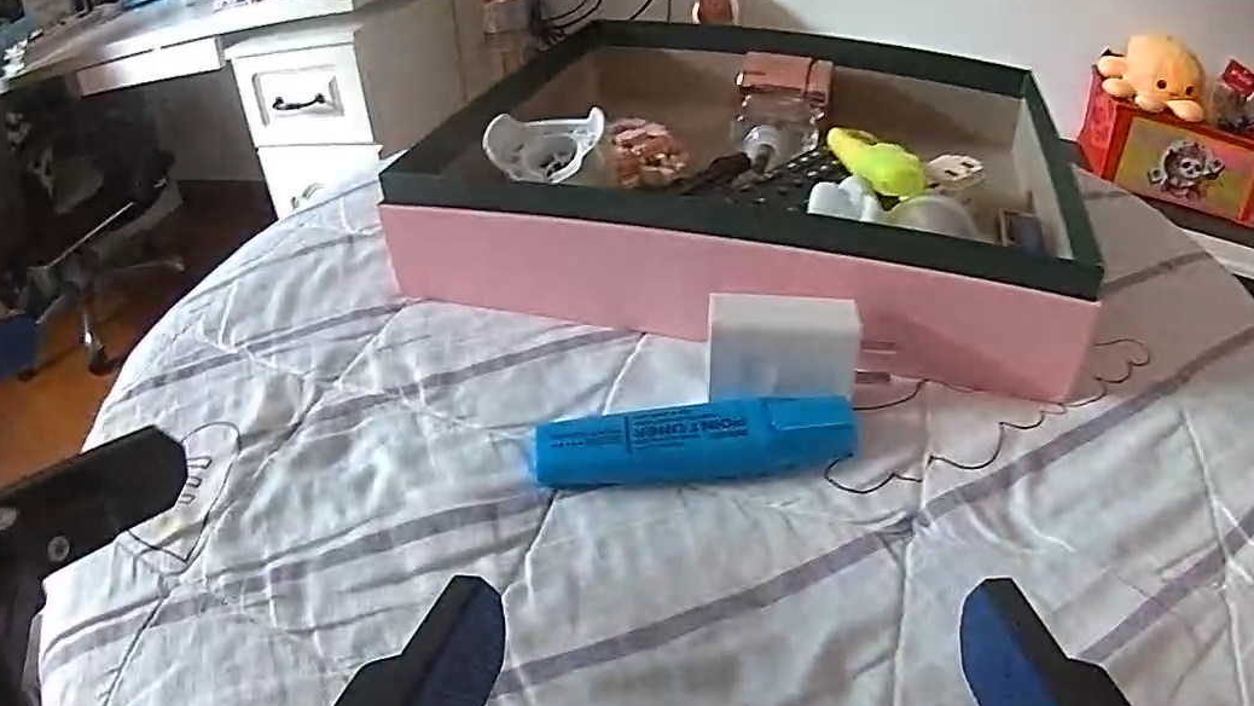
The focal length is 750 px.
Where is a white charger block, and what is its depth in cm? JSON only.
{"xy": [782, 347], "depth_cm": 23.4}
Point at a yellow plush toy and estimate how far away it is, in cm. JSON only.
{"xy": [1157, 71], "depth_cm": 95.1}
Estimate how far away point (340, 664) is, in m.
0.173
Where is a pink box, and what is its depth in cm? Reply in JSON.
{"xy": [743, 284], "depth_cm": 25.8}
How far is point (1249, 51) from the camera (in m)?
1.011
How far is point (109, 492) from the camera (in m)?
0.102
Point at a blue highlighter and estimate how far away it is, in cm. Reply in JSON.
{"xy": [695, 441], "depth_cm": 22.5}
